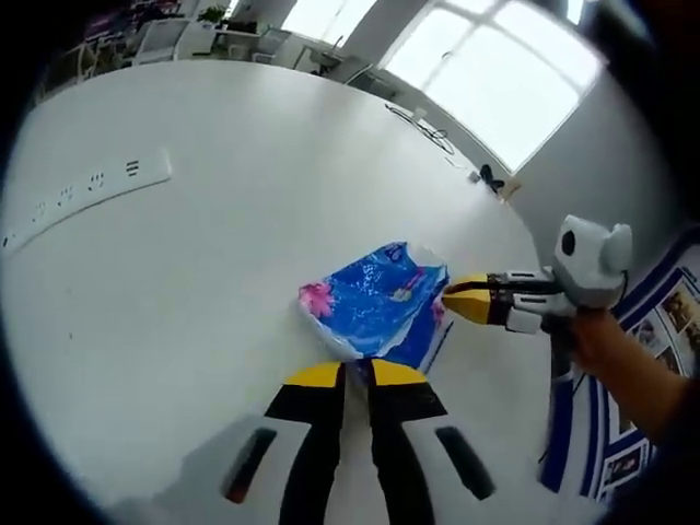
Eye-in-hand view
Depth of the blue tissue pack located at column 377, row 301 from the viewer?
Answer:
17.0 cm
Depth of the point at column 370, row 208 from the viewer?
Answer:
27.0 cm
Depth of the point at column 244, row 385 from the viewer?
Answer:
10.4 cm
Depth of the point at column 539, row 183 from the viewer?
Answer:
135.7 cm
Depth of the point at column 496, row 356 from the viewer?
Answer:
23.8 cm
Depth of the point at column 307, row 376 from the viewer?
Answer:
9.2 cm
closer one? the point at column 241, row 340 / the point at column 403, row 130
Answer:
the point at column 241, row 340
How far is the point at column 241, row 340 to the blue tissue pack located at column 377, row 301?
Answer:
10.0 cm
